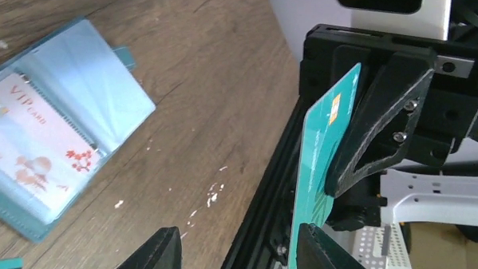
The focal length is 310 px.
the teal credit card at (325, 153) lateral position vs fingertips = Right: 3 cm
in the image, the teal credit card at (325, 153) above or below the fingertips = Above
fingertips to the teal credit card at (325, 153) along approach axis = 4 cm
